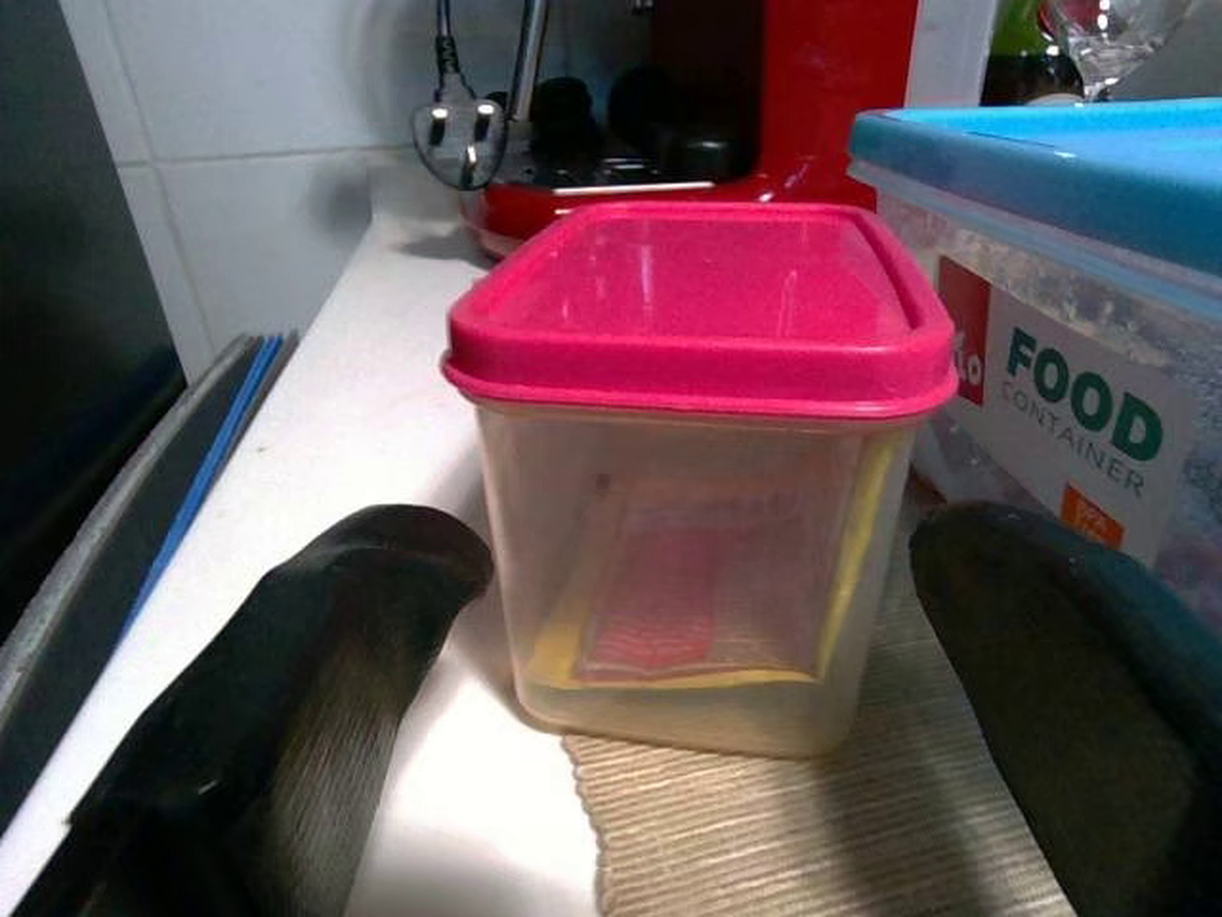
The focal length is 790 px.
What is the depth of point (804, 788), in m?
0.115
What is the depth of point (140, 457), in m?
0.392
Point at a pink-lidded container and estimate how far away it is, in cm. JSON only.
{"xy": [701, 383], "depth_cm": 9.4}
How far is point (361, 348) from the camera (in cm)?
30.0
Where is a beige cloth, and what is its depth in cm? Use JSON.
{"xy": [902, 822], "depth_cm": 10.9}
